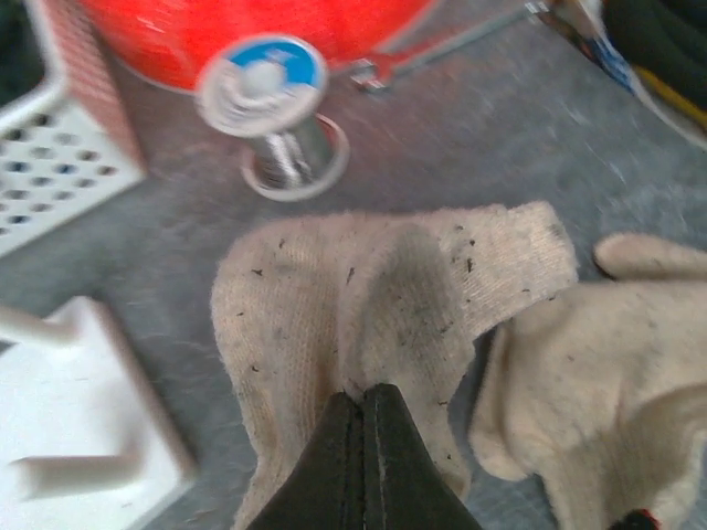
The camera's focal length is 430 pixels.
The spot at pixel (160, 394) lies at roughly 8.6 in from the camera.
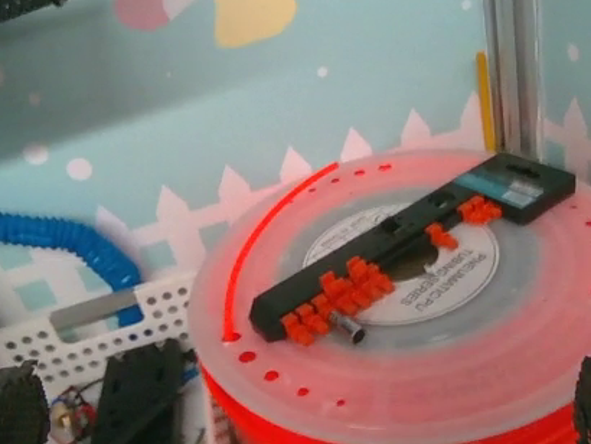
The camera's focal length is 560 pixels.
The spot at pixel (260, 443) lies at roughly 12.8 in from the camera.
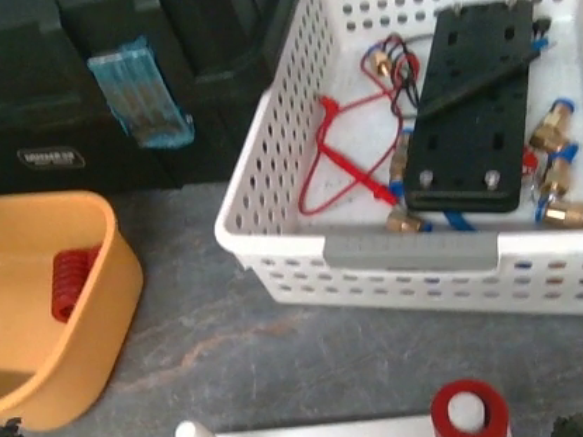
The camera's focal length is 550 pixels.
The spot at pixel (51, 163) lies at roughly 17.1 in from the camera.
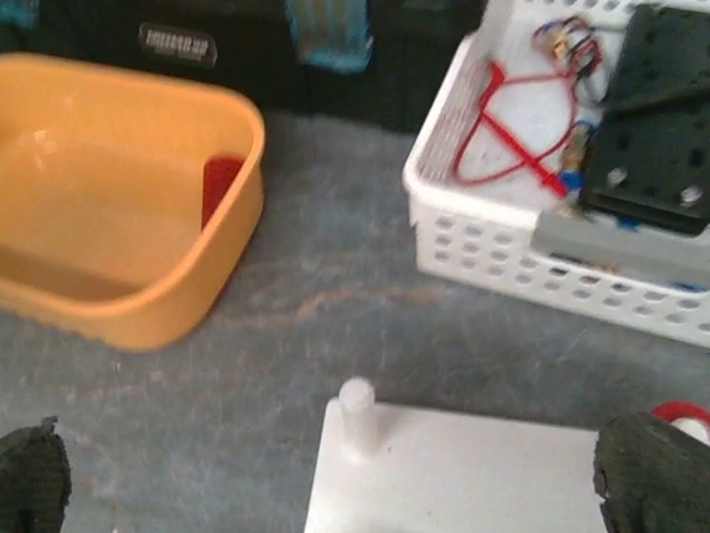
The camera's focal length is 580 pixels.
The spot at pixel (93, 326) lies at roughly 11.2 in from the camera.
